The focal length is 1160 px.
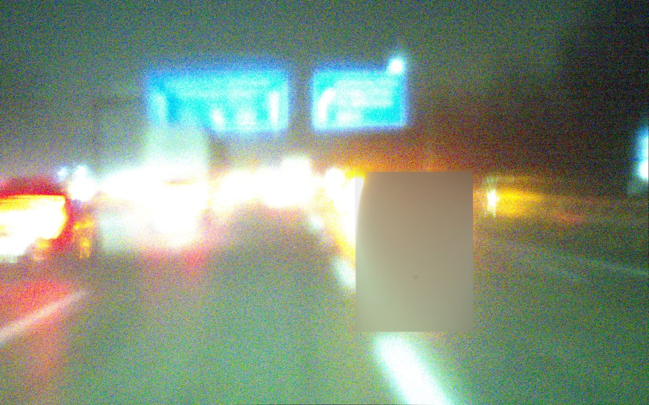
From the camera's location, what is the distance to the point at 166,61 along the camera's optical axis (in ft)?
252

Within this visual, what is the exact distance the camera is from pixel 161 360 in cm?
993

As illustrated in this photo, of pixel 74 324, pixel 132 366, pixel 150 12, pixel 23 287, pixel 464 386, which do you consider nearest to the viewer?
pixel 464 386

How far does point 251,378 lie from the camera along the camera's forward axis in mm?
9137

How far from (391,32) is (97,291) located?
206 feet

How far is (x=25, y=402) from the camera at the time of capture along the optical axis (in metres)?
8.12

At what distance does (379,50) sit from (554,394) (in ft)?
228

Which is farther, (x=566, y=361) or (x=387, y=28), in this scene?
(x=387, y=28)

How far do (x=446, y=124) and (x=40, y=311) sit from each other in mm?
65054

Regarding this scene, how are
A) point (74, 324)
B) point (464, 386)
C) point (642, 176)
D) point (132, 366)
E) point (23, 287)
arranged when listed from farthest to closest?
1. point (642, 176)
2. point (23, 287)
3. point (74, 324)
4. point (132, 366)
5. point (464, 386)

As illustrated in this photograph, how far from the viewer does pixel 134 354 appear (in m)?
10.5

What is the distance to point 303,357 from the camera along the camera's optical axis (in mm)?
10272

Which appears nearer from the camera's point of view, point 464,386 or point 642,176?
point 464,386

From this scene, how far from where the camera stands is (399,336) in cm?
1114

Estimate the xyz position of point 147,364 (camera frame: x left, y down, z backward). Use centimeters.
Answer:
(148, 141, -985)

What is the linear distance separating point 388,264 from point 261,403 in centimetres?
6984

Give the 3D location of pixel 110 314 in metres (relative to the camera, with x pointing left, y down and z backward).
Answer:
(2.46, 1.33, -13.44)

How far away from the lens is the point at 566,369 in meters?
9.62

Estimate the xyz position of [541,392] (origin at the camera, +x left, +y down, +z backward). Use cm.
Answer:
(-166, 146, -878)

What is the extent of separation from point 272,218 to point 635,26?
4800 centimetres

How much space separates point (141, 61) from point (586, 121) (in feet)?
162

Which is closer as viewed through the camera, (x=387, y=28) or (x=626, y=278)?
(x=626, y=278)

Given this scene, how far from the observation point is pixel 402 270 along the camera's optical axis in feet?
254
